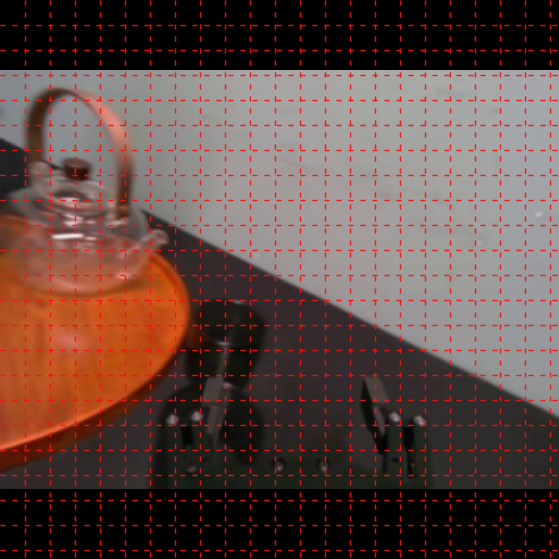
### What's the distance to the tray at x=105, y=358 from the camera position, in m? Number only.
0.297

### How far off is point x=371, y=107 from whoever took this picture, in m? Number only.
0.406

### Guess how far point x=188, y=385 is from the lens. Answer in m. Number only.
0.302

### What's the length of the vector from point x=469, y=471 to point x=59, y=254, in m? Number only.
0.428

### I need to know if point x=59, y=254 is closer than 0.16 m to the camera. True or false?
False

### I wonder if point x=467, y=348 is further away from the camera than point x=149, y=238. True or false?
True

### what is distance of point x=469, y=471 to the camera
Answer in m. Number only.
0.306

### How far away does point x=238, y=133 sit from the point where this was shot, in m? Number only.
0.486

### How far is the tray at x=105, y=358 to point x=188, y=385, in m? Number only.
0.075

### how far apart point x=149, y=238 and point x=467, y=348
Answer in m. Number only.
0.415

